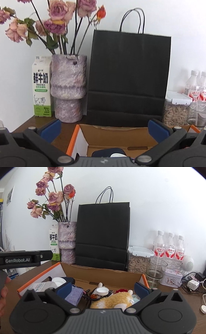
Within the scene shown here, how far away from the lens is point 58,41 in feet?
1.324

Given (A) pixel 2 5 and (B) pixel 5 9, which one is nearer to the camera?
(B) pixel 5 9

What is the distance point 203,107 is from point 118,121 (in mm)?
383

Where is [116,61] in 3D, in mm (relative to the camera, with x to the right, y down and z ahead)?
(41, -68, 422)

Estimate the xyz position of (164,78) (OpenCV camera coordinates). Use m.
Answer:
(0.194, -0.016, 0.401)

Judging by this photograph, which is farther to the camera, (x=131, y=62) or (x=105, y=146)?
(x=131, y=62)

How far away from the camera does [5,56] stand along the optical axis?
22.73 inches

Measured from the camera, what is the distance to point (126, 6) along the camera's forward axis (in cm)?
48.3

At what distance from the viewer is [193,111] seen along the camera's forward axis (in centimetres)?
40.0

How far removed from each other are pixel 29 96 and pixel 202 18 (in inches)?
35.53

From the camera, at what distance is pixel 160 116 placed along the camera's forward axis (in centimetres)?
42.4

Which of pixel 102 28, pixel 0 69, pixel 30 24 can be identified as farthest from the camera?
pixel 0 69

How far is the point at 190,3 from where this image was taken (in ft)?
1.453

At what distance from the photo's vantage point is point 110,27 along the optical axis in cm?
50.5

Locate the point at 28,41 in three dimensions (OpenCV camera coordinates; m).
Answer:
(-0.237, -0.136, 0.374)

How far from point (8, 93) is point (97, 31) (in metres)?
0.581

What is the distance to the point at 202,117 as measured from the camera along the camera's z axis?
0.393 meters

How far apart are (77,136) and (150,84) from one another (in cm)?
27.0

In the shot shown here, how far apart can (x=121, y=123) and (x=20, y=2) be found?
0.748 meters

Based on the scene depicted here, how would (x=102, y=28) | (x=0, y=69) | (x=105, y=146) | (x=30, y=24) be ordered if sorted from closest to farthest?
1. (x=105, y=146)
2. (x=30, y=24)
3. (x=102, y=28)
4. (x=0, y=69)

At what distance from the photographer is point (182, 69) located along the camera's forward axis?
50.3 cm

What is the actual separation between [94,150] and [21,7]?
28.02 inches

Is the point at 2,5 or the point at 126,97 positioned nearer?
the point at 126,97
